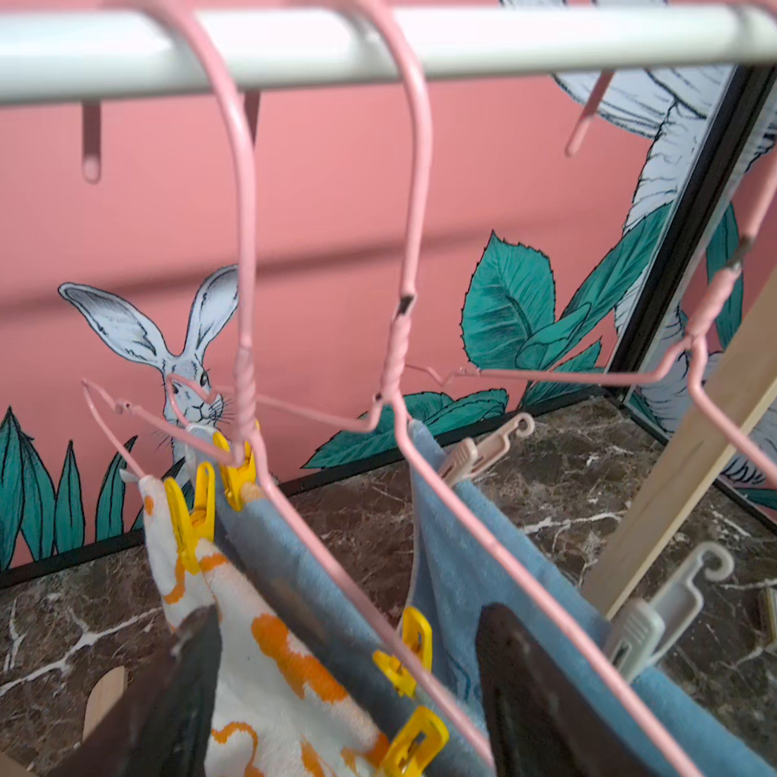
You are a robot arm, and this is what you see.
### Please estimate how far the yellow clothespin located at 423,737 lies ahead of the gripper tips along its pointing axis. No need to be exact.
3 cm.

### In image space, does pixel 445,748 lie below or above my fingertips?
Below.

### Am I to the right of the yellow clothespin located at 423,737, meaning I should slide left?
No.

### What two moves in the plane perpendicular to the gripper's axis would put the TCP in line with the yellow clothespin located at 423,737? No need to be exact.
3 cm to the right and 11 cm down.

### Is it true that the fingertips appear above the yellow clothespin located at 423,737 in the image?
Yes.

